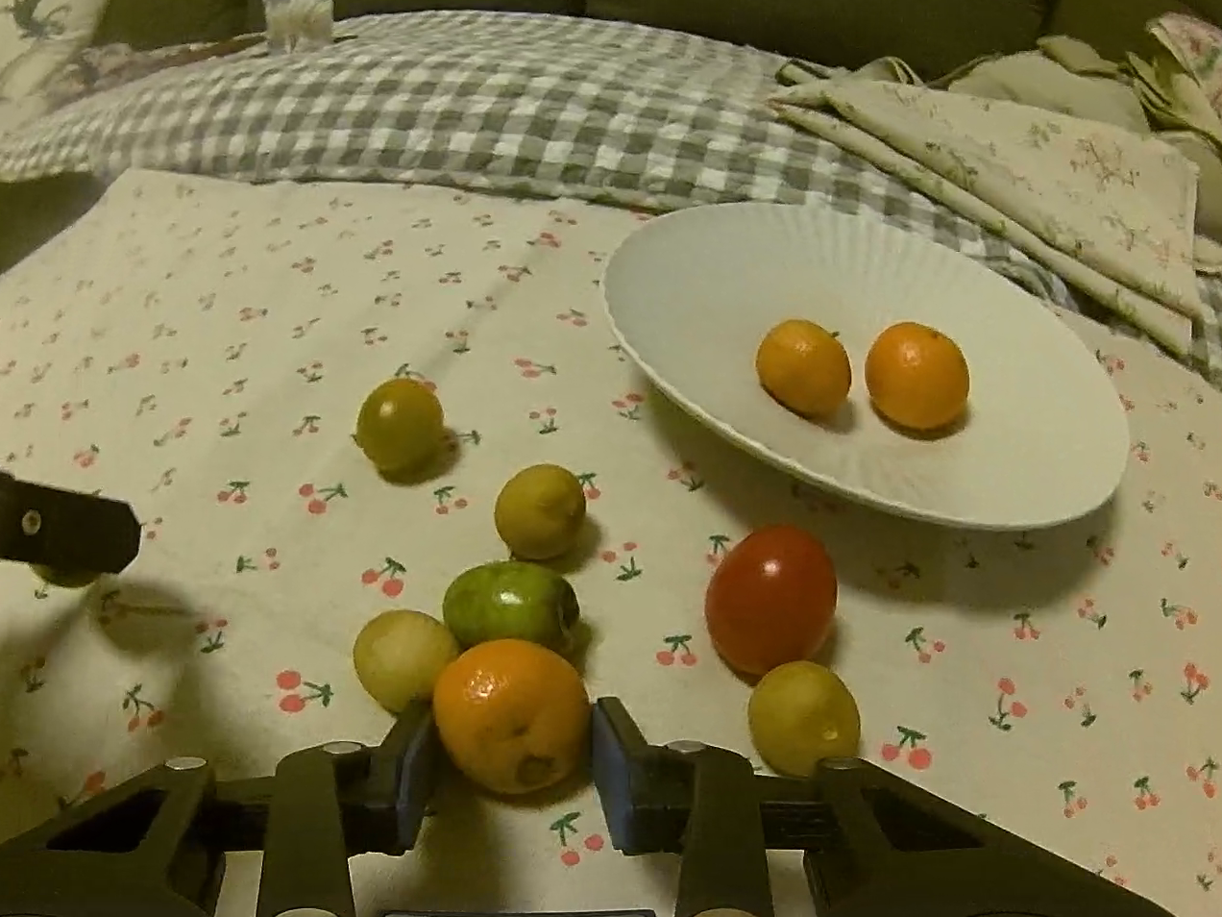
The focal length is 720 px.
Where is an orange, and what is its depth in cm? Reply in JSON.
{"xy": [513, 706], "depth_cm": 14.6}
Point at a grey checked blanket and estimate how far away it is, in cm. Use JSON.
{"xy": [630, 116], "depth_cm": 37.8}
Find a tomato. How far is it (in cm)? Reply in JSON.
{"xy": [769, 602], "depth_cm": 16.6}
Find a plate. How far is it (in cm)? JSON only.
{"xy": [695, 289], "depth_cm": 27.1}
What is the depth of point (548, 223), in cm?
35.5
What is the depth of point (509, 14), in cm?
69.6
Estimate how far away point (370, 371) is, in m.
0.273
